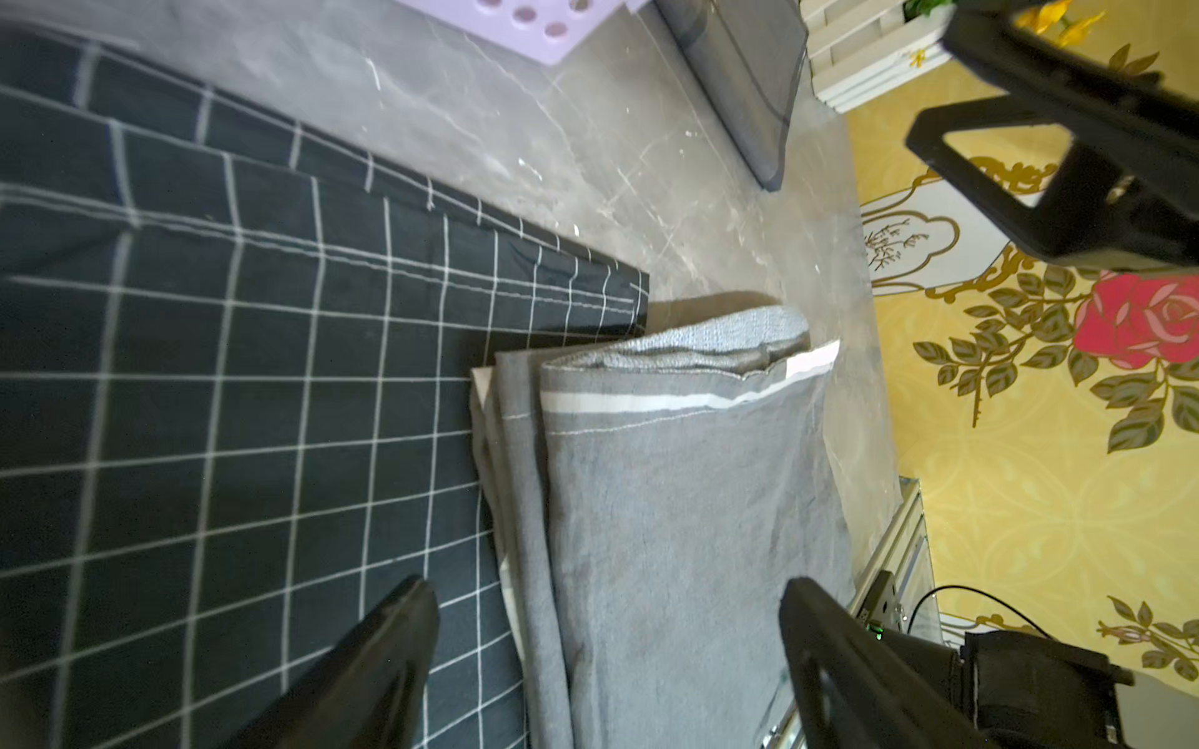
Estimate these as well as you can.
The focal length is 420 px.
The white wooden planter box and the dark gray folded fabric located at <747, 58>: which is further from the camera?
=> white wooden planter box
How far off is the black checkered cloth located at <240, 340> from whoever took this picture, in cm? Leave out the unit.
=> 10.2
